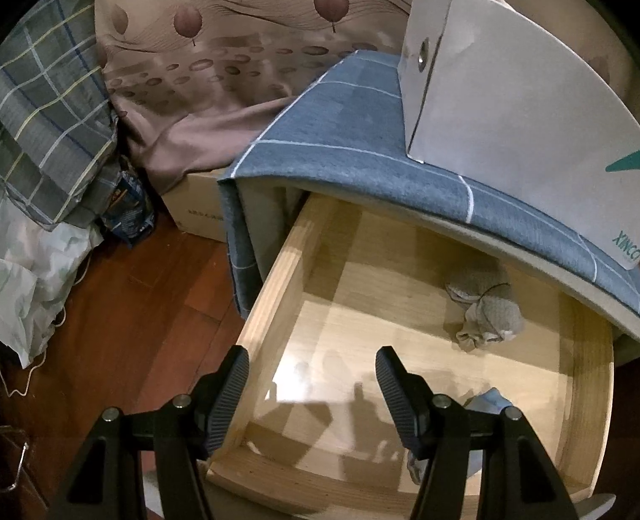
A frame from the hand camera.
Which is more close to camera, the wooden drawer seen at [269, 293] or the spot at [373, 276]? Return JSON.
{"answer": "wooden drawer seen at [269, 293]"}

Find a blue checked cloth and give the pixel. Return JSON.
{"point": [357, 148]}

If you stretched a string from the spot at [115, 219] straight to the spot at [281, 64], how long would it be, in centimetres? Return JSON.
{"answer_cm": 58.2}

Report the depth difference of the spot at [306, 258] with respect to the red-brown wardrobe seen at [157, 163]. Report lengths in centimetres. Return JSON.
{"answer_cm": null}

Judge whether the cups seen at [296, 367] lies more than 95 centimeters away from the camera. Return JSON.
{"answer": null}

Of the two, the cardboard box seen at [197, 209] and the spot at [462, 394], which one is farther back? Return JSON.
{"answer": "cardboard box seen at [197, 209]"}

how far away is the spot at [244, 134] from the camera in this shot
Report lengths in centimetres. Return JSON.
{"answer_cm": 46.8}

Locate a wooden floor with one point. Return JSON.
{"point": [138, 309]}

